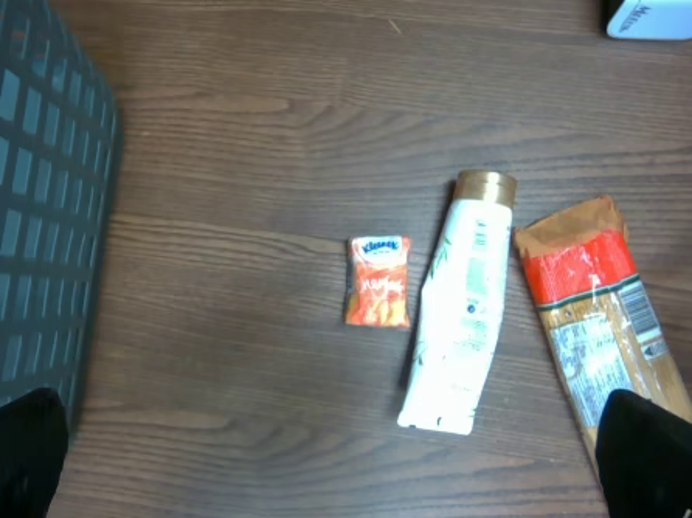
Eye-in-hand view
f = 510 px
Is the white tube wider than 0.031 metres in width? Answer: yes
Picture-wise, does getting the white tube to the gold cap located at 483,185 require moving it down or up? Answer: up
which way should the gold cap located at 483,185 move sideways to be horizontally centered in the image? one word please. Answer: left
